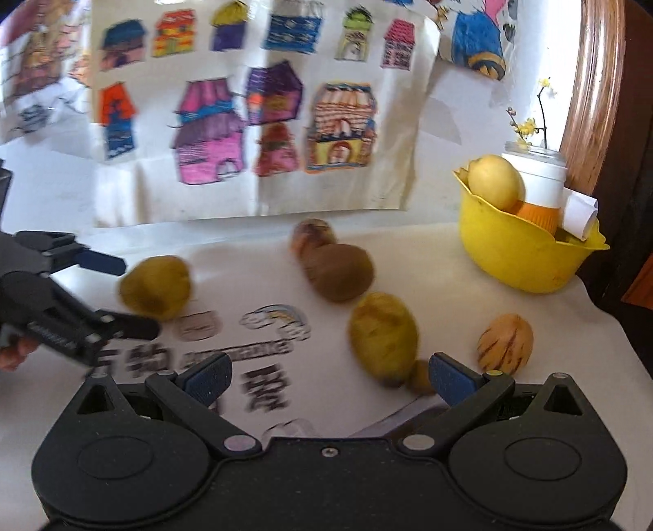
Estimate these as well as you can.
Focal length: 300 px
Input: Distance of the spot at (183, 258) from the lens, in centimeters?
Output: Close to 31.3 cm.
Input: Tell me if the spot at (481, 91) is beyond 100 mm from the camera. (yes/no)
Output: yes
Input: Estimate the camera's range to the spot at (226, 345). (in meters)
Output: Around 0.232 m.
